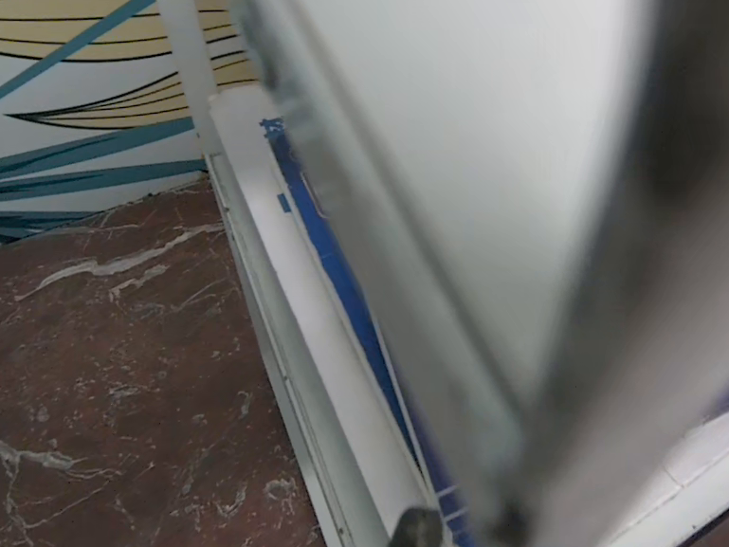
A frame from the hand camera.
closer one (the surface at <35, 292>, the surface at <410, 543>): The surface at <410, 543>
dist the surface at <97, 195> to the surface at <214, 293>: 0.126 m
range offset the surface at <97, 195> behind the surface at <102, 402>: 0.086 m
